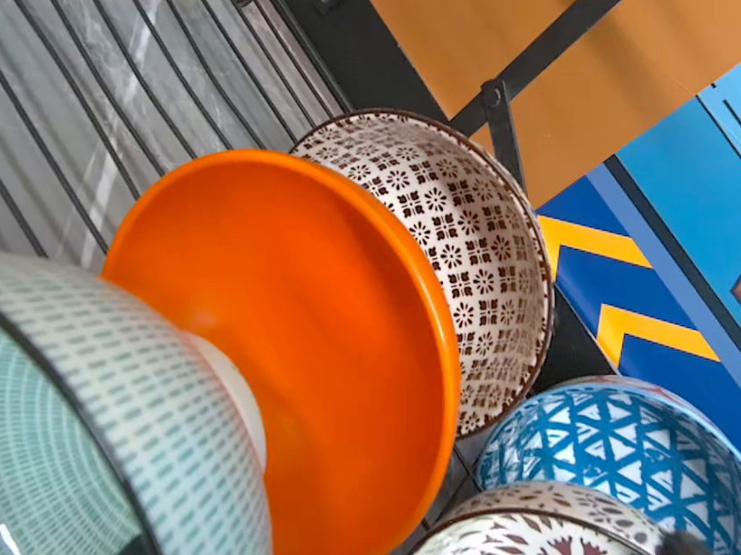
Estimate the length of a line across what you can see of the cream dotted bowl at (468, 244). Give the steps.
Actual span ≈ 10.2 cm
Opposite edges: (371, 110), (531, 384)
Apparent span = sqrt((531 - 371)^2 + (384 - 110)^2) = 317 px
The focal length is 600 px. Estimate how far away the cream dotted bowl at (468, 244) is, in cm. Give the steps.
Distance from the camera = focal length * actual span / apparent span = 600 * 10.2 / 317 = 19.3 cm
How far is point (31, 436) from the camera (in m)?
0.129
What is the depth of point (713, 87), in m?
0.384
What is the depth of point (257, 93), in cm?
31.1
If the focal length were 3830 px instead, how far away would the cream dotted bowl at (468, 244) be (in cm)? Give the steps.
Distance from the camera = focal length * actual span / apparent span = 3830 * 10.2 / 317 = 123.2 cm
